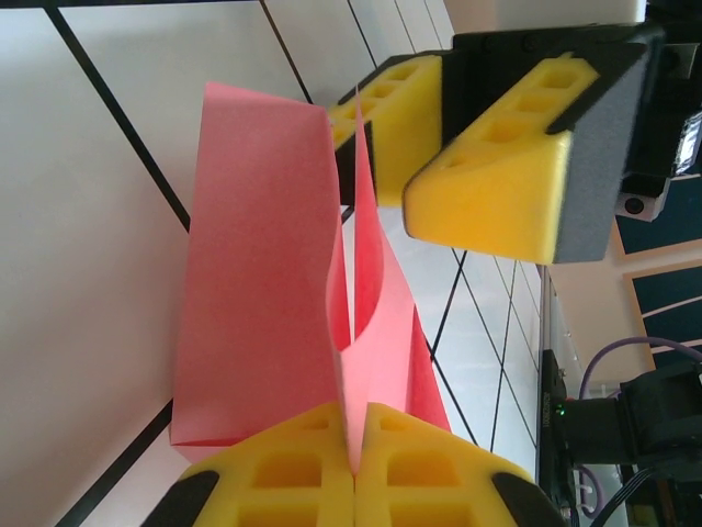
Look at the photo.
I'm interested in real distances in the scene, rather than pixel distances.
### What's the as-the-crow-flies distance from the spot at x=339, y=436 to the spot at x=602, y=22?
Around 6.0 in.

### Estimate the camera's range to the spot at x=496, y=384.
Around 13.4 in.

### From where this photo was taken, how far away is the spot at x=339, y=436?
Around 2.9 in.

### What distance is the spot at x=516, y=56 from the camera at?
Estimated at 6.0 in.

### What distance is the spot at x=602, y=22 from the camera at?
The depth is 5.5 in.

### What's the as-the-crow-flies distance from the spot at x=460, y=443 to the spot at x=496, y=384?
The distance is about 11.5 in.

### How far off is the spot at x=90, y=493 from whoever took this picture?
That's 3.6 in.

